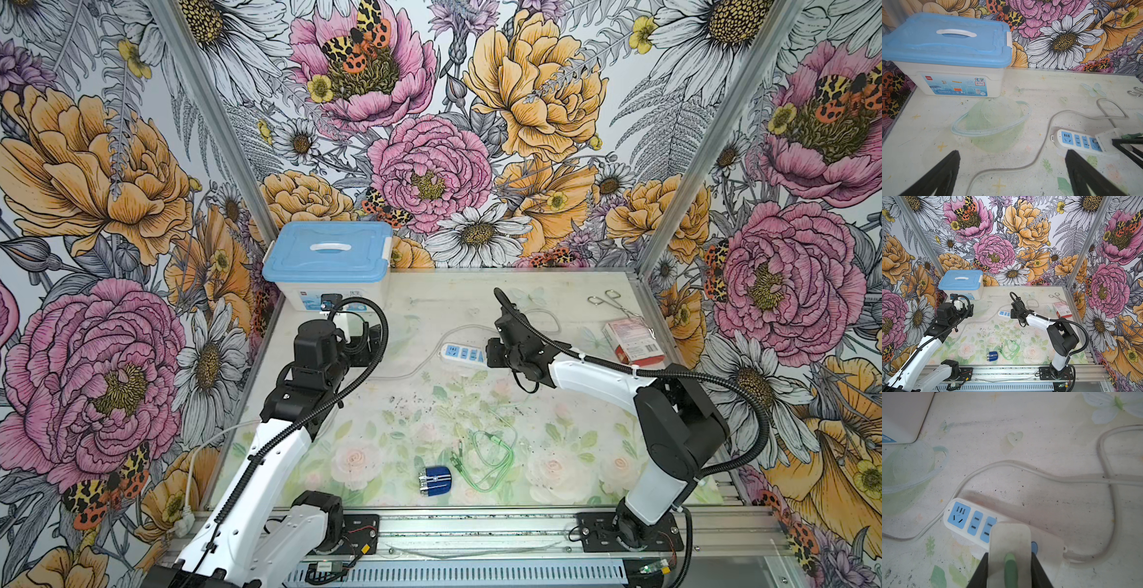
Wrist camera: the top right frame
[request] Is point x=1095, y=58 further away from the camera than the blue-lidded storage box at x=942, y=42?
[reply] Yes.
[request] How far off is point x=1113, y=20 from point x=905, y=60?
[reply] 739mm.
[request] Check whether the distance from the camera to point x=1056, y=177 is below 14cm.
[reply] No.
